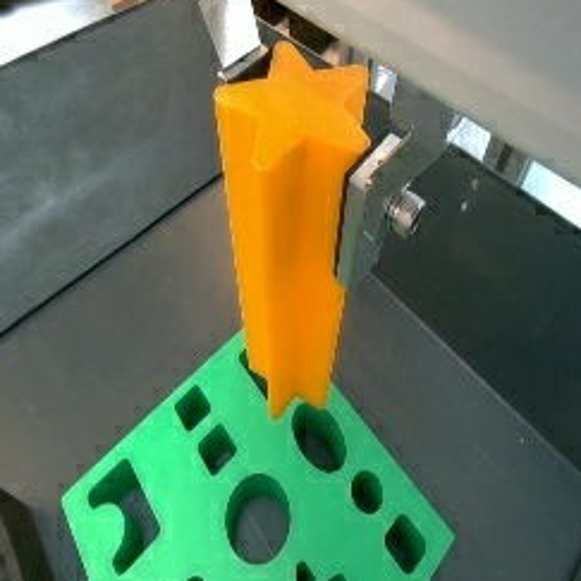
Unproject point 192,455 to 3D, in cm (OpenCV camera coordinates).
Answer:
(-8.6, 10.8, 32.3)

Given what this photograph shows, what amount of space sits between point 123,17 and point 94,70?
0.063 m

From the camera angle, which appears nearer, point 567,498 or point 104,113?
point 567,498

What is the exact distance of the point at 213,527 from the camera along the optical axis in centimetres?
29.6

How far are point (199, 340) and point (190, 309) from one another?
0.122 ft

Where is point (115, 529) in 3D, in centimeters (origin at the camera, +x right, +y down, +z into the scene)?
(-14.1, 14.5, 29.4)

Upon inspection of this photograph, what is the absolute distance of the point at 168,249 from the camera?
0.501m

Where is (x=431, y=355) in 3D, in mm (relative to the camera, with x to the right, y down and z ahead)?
(161, 55, 430)

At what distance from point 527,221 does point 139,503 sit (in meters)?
0.399

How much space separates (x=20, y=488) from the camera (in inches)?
14.02

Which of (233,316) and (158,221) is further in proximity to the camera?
(158,221)

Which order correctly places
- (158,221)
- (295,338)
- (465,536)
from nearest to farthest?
(295,338) < (465,536) < (158,221)

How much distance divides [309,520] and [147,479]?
13.9 centimetres

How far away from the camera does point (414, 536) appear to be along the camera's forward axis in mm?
306

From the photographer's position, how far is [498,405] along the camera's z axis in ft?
1.320

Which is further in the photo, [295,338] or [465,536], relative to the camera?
[465,536]

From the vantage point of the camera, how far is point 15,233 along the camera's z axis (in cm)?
44.0

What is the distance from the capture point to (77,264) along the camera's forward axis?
1.552 feet

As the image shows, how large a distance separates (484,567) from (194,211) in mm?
459

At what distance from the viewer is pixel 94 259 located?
483mm

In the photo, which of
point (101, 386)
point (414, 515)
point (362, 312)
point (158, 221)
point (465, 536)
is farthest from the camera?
point (158, 221)

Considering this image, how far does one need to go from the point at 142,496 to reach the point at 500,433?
0.363m

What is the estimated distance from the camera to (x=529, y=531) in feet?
1.131
